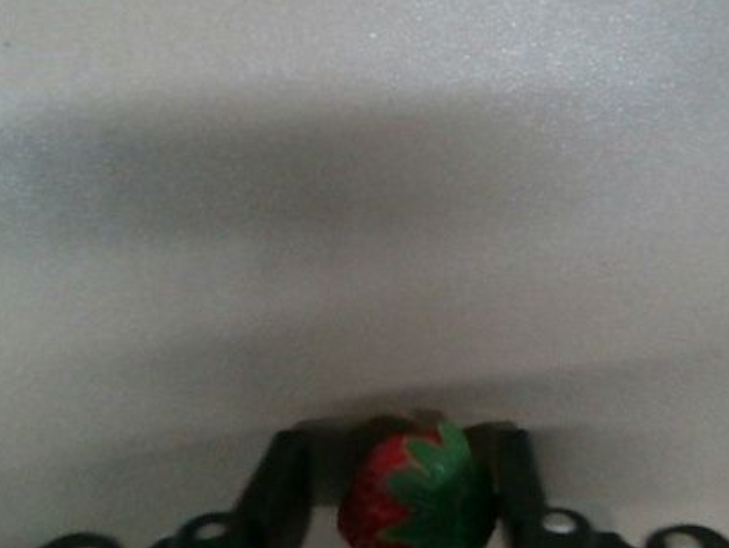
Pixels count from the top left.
So how far away from us is point x=120, y=343 in this picture (cm)? Just the number.
16.0

What's the z-distance of point x=252, y=247 from the camera (cm)? Just the number.
15.3

How far does point x=127, y=291 lie from the point of view of this shot (cm)? Just the number.
15.7

